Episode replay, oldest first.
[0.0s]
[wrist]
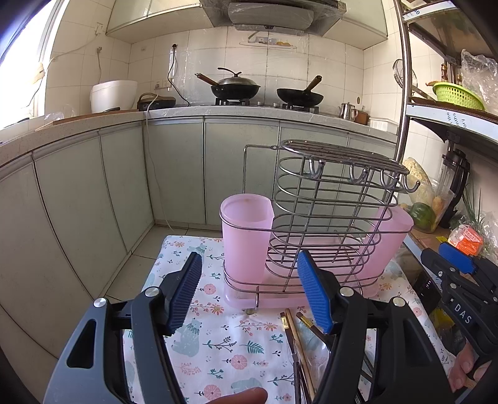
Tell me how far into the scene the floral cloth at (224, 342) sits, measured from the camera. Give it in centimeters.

21.3

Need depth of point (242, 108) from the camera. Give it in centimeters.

87.2

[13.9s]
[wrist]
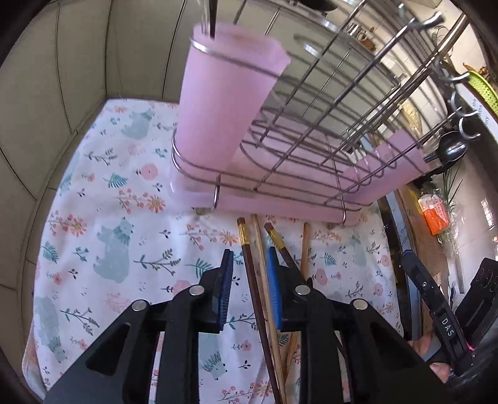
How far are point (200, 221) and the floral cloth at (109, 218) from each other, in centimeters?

9.9

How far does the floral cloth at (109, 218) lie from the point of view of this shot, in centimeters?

15.8

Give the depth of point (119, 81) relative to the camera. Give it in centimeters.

68.3

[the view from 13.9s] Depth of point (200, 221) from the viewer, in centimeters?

19.7

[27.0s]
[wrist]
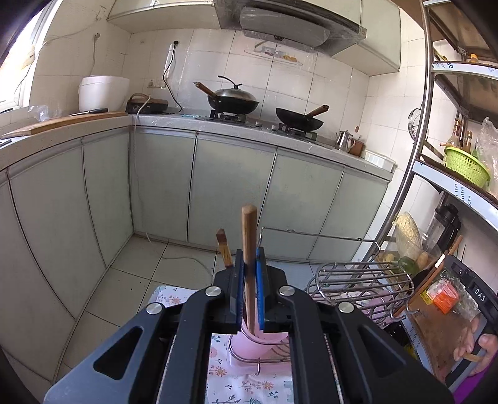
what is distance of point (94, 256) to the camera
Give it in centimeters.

65.9

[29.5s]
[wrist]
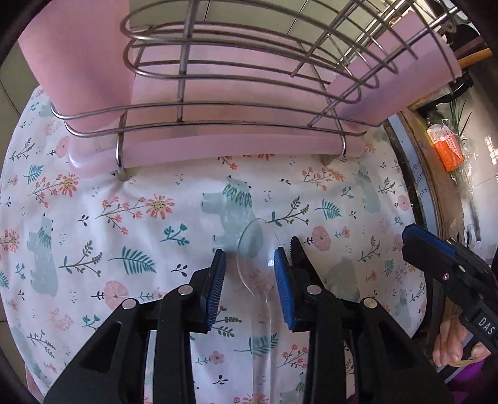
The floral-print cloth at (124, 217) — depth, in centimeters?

11.2

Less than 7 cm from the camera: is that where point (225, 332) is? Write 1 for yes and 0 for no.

0

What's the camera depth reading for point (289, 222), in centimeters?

15.2

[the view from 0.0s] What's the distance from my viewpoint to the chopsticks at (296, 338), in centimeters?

21.1

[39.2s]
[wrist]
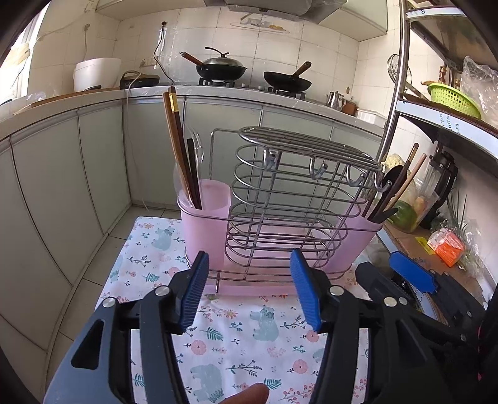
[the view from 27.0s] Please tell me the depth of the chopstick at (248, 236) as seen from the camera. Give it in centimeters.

10.0

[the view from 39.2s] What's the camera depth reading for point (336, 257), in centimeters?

26.1

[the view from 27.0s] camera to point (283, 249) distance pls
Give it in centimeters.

118.1

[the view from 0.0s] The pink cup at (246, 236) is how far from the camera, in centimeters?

21.0

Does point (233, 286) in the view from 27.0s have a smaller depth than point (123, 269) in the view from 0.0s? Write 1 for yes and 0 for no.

1

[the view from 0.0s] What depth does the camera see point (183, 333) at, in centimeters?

21.5

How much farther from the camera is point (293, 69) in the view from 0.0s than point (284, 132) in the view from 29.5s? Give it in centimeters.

107.8

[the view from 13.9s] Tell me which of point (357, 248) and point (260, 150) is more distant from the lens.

point (357, 248)

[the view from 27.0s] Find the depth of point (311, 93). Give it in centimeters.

125.1

